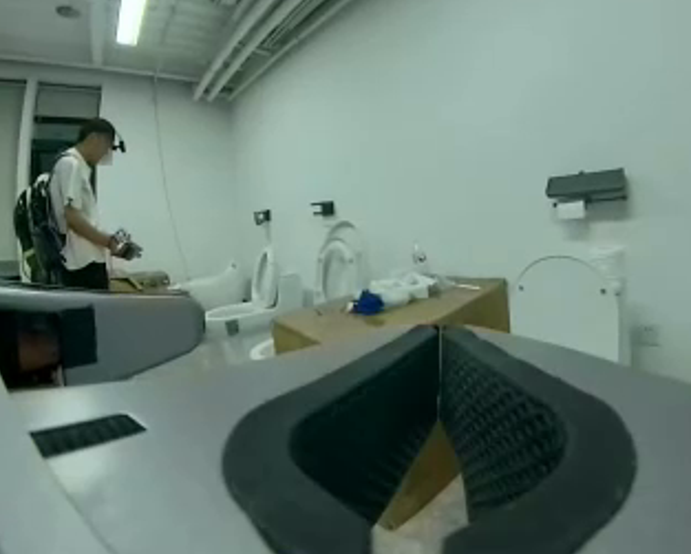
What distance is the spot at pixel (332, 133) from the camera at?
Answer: 2.21 metres.
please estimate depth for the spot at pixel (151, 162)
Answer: 3.60 metres.
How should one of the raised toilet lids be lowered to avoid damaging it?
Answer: Slowly, holding its edge
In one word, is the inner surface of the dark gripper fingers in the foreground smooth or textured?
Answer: Textured
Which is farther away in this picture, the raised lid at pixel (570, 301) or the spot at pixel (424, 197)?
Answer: The spot at pixel (424, 197).
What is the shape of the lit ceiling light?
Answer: The ceiling light is a long, narrow rectangle.
